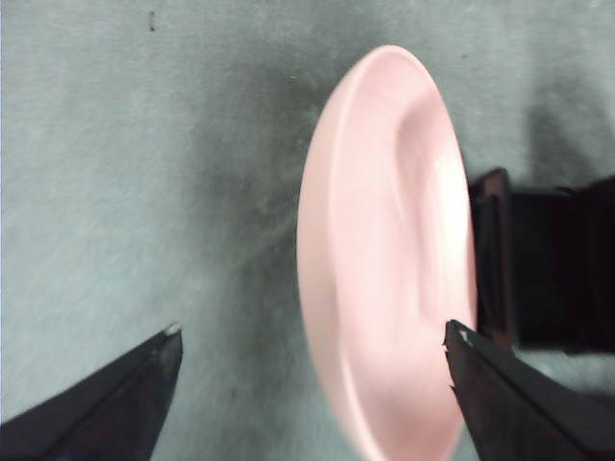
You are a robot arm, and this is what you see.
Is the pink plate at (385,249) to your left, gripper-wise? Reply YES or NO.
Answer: NO
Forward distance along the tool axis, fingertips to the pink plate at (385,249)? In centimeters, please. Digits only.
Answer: 12.5
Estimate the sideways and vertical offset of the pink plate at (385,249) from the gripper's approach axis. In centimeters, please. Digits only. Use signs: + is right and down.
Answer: 4.0, 2.6
